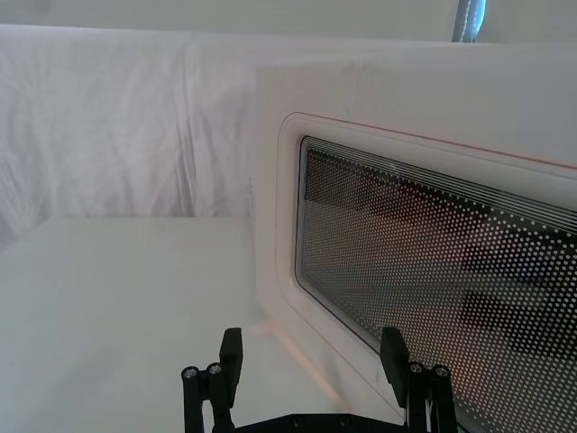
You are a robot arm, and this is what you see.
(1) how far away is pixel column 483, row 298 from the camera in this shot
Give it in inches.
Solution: approximately 6.5 in
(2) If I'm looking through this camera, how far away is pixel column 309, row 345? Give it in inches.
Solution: approximately 11.9 in
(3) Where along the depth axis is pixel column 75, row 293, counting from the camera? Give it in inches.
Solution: approximately 16.1 in
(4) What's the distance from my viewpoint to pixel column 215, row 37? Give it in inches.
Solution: approximately 23.3 in
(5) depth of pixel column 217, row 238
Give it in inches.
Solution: approximately 21.6 in
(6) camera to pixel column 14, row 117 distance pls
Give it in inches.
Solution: approximately 23.3 in
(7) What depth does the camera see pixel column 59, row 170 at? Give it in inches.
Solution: approximately 24.8 in
